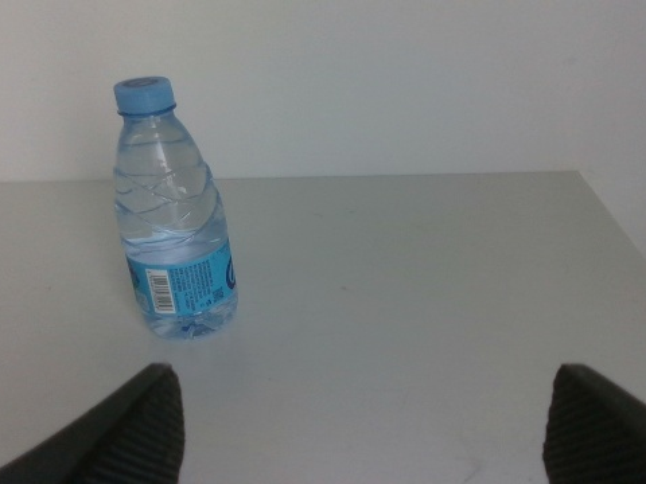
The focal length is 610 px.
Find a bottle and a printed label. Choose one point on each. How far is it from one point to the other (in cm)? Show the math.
Bottle: pixel (171, 222), depth ≈ 36.6 cm
Printed label: pixel (181, 289), depth ≈ 38.5 cm
Offset across the image ≈ 4.2 cm
Depth offset = 38.5 − 36.6 = 1.9 cm
Distance = √(offset across the image² + depth offset²) = √(4.2² + 1.9²) = 4.6 cm
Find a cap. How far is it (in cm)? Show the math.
Location: (141, 93)
Opposite edges: (115, 100), (171, 92)
Apparent size = √((171 − 115)² + (100 − 92)²) = 57 px
True size ≈ 3.1 cm
Depth = focal length × true size ÷ apparent size = 610 × 3.1 ÷ 57 = 33.2 cm
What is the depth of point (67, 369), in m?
0.386
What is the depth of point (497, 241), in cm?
51.3
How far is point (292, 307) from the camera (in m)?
0.438
